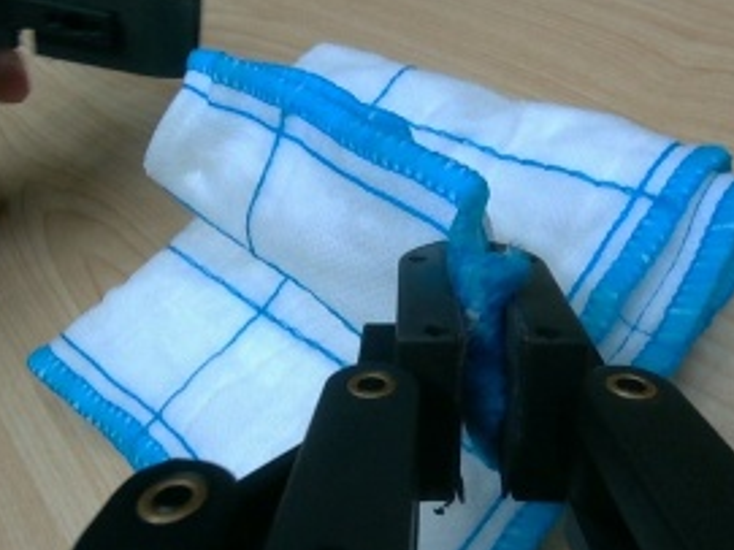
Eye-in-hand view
the spot at (578, 39) depth: 21 cm.
the spot at (610, 467)-to-spot at (44, 429) depth gap: 11 cm.
the spot at (553, 14) camera distance: 22 cm.
viewer distance to the spot at (505, 134): 15 cm.
